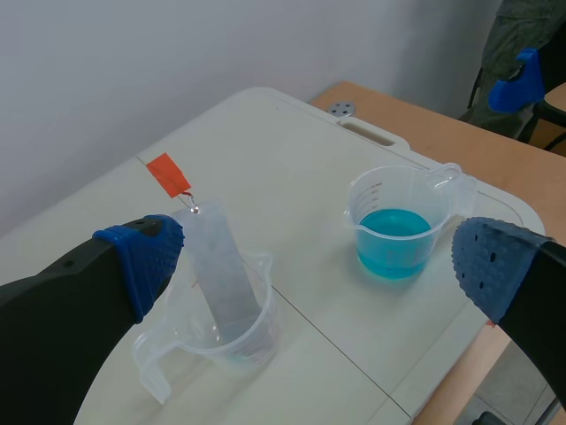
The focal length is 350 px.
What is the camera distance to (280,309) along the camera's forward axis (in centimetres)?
36.6

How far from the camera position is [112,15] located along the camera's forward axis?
59.2cm

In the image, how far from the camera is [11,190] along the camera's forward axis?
0.616 metres

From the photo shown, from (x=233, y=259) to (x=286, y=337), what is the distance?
0.101m

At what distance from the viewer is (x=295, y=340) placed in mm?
341

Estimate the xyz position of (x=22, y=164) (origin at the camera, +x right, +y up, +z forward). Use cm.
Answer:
(-46.5, 9.9, 60.8)

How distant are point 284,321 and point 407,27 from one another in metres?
1.152

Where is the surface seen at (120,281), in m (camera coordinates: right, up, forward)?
(-0.041, -0.015, 0.087)

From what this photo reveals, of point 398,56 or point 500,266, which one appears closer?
point 500,266

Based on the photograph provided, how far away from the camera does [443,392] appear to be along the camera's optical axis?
48.2cm

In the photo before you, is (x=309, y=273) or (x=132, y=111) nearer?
(x=309, y=273)

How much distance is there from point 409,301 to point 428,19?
1.204 m

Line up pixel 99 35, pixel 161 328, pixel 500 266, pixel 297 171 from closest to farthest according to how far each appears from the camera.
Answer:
1. pixel 500 266
2. pixel 161 328
3. pixel 297 171
4. pixel 99 35

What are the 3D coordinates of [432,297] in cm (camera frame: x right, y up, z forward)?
(14.5, -7.8, 34.4)

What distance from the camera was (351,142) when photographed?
52.3cm

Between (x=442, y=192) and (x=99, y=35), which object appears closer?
(x=442, y=192)

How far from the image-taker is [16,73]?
0.543m

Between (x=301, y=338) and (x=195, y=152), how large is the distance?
0.367 m

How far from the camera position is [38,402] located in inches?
2.58

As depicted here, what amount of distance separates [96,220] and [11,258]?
125 mm

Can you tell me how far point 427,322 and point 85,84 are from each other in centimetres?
66.3

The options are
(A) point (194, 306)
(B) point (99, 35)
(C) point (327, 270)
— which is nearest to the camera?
(A) point (194, 306)

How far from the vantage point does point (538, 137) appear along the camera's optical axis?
829 mm
